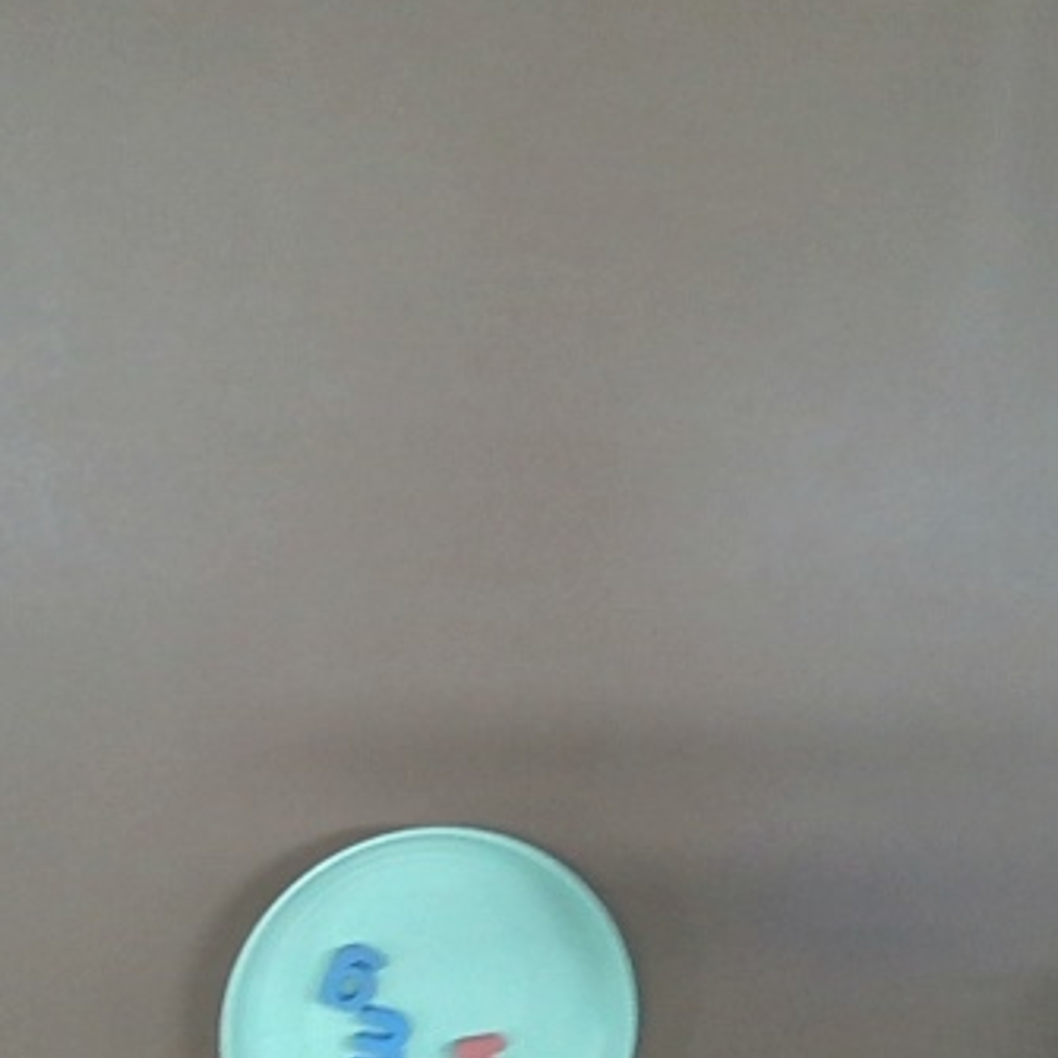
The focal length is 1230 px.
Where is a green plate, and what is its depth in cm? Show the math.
Location: (431, 939)
Opposite edges: (222, 1027), (636, 1027)
Size in pixels = 636 - 222 = 414 px
Actual size: about 20.1 cm
Distance from the camera = focal length * actual size / size in pixels = 1230 * 20.1 / 414 = 59.7 cm
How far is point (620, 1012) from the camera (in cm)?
60.5
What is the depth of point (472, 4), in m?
0.573
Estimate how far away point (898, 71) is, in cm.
61.2
